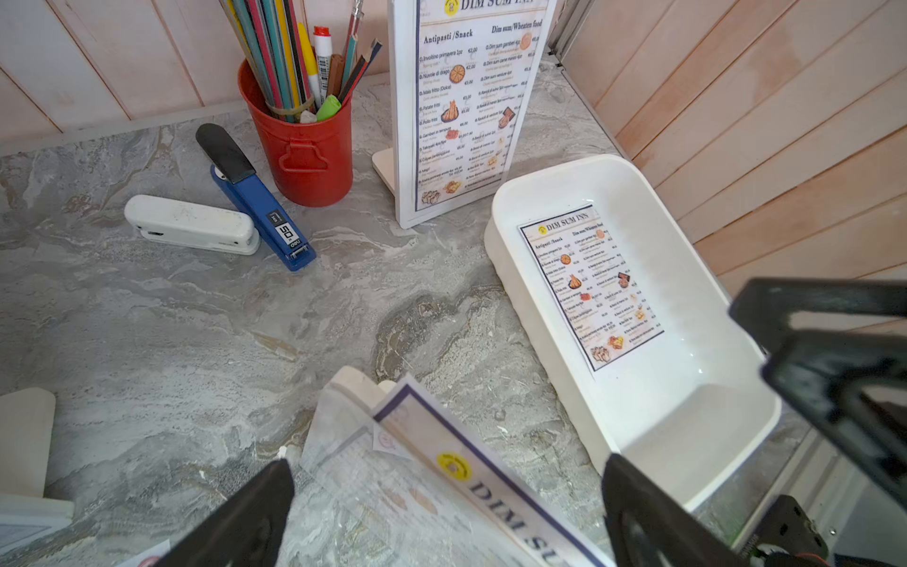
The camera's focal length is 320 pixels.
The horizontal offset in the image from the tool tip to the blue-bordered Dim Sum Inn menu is 9 millimetres right.
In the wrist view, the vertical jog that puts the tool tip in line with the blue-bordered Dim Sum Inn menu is 17 millimetres down.
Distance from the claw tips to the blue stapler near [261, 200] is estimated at 308 millimetres.
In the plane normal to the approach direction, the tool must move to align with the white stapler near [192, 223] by 233 millimetres left and 7 millimetres up.
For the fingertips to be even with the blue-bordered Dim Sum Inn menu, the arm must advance 9 millimetres.
